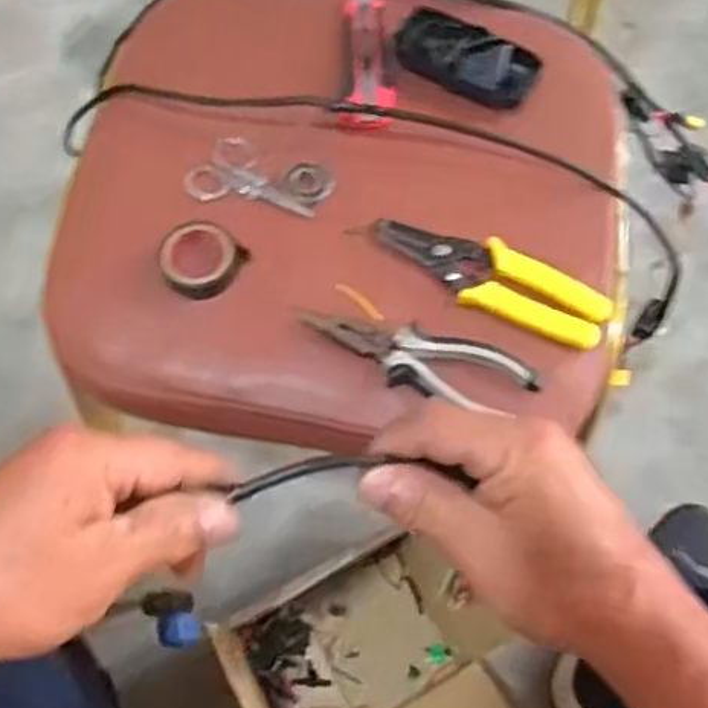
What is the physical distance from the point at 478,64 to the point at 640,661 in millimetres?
446

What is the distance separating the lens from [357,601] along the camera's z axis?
933 mm

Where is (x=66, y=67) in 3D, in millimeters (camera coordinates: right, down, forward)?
(-398, -396, 1178)

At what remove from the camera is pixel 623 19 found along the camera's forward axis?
123.8 centimetres

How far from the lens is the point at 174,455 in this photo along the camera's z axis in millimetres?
352

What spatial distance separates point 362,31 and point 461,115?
3.90 inches

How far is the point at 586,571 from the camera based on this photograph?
1.106 feet

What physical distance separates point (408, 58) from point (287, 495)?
0.473 metres

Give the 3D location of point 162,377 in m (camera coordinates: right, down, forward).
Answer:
(-0.124, 0.014, 0.567)

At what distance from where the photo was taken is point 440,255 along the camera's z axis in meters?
0.581

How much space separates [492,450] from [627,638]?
0.268 feet

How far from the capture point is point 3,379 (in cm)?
100.3

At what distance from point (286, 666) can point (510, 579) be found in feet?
2.004

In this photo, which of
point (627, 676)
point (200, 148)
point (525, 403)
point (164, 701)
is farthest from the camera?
point (164, 701)

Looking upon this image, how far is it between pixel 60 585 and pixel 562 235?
0.414 meters

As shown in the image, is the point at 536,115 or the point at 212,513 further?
the point at 536,115

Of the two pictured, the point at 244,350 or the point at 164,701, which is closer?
the point at 244,350

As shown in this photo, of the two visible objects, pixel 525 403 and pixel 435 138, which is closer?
pixel 525 403

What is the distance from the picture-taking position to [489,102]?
0.641m

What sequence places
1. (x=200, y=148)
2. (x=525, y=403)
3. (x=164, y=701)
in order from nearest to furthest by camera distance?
(x=525, y=403) < (x=200, y=148) < (x=164, y=701)

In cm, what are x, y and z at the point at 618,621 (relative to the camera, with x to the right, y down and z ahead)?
(9.6, 9.7, 33.2)

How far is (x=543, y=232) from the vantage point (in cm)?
60.7

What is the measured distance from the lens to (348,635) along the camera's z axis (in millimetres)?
917
